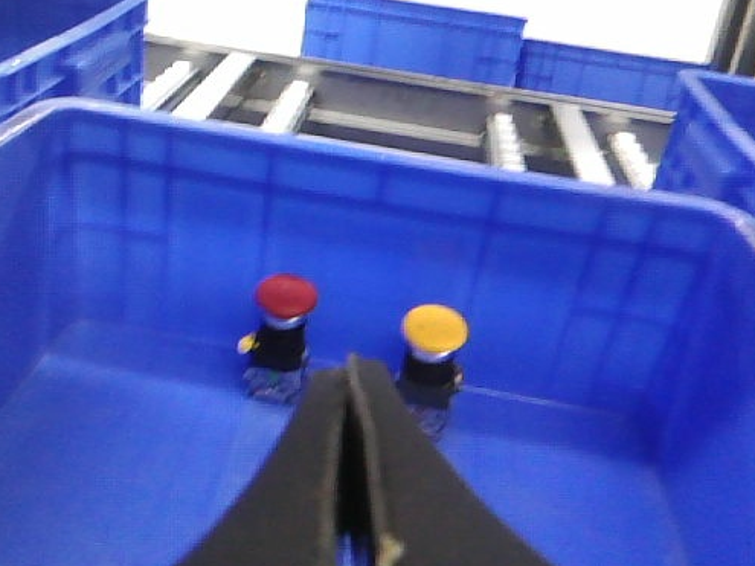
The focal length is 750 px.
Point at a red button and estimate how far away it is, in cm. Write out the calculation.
Pixel: (285, 295)
Endpoints: (255, 295), (316, 295)
Apparent span = 316 - 255 = 61 px
Physical span ≈ 3.6 cm
Distance = focal length · physical span / apparent span = 750 · 3.6 / 61 = 44.3 cm
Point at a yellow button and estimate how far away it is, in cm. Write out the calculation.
Pixel: (435, 328)
Endpoints: (403, 328), (467, 328)
Apparent span = 467 - 403 = 64 px
Physical span ≈ 3.7 cm
Distance = focal length · physical span / apparent span = 750 · 3.7 / 64 = 43.4 cm
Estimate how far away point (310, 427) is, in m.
0.093
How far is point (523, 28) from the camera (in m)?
1.181
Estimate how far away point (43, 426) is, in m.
0.421
